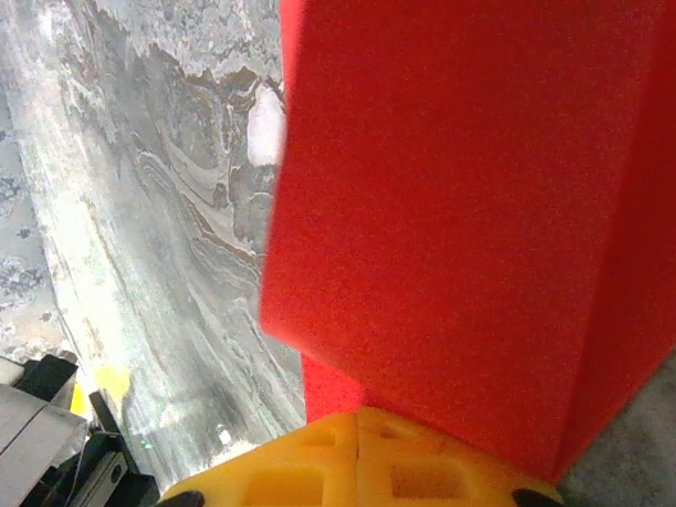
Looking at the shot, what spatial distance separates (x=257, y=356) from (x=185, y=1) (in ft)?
0.297

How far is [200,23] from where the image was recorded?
0.114 metres

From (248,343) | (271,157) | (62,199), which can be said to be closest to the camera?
(271,157)

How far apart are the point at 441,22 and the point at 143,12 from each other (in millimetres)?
114

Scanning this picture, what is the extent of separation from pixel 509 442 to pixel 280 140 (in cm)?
6.7

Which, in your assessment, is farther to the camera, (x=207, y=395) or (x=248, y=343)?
(x=207, y=395)

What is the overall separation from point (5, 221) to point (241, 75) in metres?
0.602

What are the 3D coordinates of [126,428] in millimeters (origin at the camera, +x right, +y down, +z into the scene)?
(-163, 134, 390)

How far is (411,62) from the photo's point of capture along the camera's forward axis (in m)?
0.065

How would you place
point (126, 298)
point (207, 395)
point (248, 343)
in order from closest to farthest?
point (248, 343) → point (207, 395) → point (126, 298)

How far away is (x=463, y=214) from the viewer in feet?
0.210

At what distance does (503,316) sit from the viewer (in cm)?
6.3

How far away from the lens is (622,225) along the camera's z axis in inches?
1.93

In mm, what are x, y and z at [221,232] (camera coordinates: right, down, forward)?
(-31, -6, 135)

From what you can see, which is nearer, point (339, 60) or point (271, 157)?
point (339, 60)

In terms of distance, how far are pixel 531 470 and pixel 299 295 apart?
54 mm

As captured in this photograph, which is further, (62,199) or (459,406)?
(62,199)

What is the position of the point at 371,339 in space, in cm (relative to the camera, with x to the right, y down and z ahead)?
(0.6, 1.4, 8.4)

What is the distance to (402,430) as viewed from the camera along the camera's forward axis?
0.080m

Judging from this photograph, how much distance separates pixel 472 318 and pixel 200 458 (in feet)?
0.625

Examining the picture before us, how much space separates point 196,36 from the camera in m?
0.117

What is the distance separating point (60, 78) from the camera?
260 mm

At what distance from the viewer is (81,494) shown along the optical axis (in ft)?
0.546
